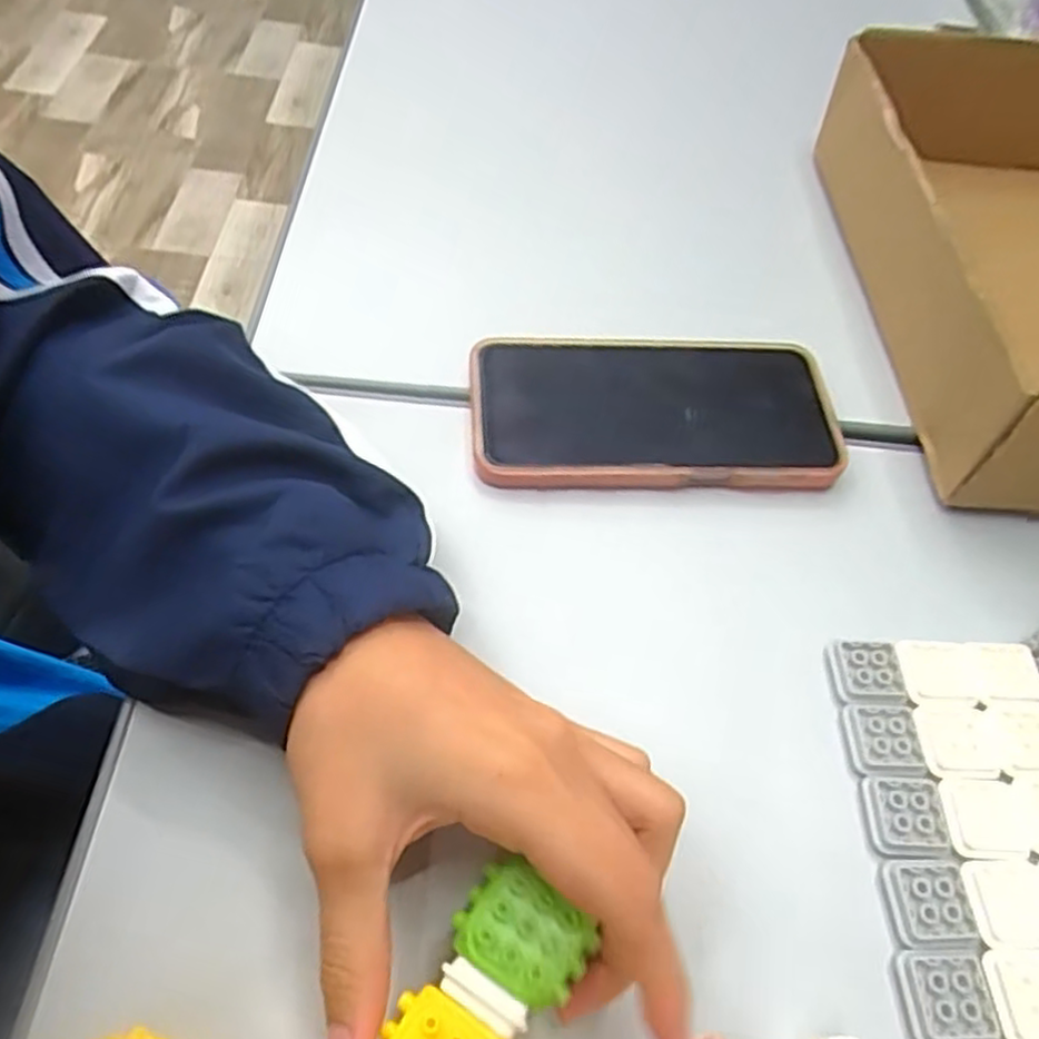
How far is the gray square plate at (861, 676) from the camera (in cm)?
30.3
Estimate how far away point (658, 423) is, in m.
0.359
